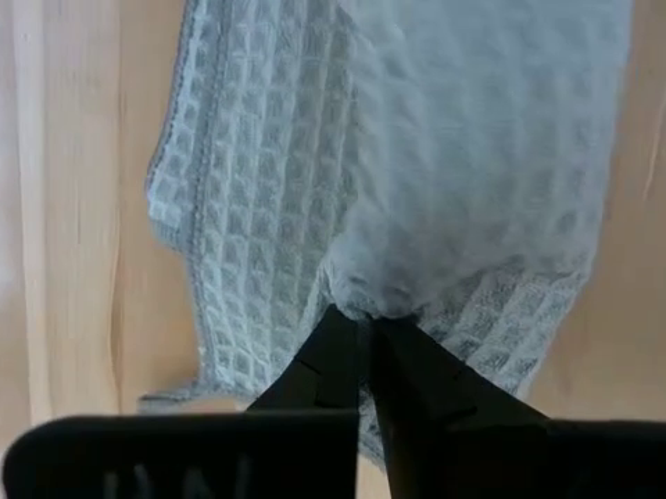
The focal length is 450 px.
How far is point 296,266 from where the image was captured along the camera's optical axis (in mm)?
118

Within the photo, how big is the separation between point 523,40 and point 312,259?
67 mm

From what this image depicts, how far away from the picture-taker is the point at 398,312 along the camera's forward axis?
10.0 centimetres

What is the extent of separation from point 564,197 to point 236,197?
8.0 centimetres

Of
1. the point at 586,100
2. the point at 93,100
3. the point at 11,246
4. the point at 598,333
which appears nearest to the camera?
the point at 586,100

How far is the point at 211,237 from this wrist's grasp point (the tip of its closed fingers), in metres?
0.054

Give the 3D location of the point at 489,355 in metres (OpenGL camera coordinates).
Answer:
(0.037, -0.025, -0.107)

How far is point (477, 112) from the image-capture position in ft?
0.309

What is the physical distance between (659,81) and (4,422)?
262 millimetres

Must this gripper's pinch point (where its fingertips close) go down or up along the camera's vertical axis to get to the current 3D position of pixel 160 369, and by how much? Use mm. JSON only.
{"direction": "down", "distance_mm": 23}

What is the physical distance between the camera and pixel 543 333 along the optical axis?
0.347ft

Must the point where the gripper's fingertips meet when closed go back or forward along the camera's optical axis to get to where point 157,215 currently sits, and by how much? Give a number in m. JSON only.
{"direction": "forward", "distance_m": 0.028}

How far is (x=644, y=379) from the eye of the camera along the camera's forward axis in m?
0.111

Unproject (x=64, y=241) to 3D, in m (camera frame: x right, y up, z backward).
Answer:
(-0.100, 0.003, -0.164)

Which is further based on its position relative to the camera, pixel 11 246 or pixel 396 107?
pixel 11 246

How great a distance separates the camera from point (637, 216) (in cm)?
10.6

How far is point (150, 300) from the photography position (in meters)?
0.156

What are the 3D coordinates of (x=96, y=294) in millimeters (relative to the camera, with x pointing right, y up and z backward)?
(-87, -17, -164)

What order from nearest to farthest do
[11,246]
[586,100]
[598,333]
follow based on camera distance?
[586,100] < [598,333] < [11,246]

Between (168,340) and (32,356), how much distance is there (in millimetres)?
70

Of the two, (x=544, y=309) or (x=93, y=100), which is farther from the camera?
(x=93, y=100)

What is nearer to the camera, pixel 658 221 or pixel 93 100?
pixel 658 221

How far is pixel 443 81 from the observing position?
9.4 centimetres

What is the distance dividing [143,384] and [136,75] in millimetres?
108

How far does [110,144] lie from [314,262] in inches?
3.47

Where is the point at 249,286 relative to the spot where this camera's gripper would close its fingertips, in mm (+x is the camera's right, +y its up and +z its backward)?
(-33, 10, -17)

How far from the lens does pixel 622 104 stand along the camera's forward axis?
0.340ft
